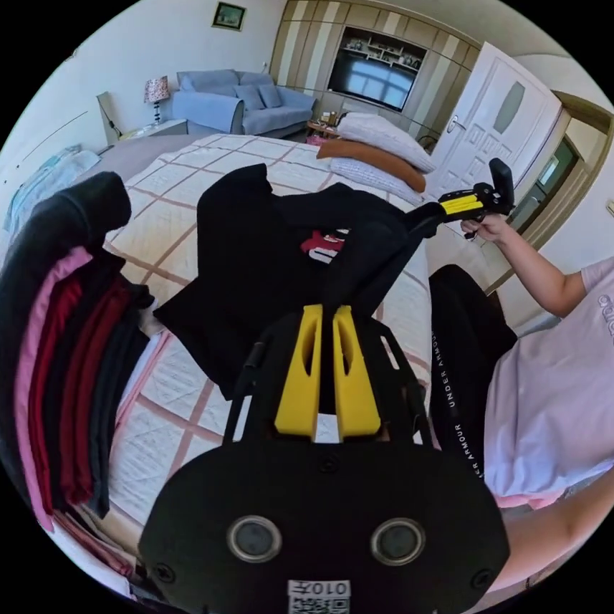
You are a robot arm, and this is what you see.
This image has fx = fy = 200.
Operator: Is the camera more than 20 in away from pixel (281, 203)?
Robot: no
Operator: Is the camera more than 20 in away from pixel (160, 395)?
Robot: no
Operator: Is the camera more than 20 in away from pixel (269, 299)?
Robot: no
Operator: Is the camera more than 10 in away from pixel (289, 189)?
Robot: yes
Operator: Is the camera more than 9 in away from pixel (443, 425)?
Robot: yes
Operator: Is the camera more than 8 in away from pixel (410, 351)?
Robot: yes
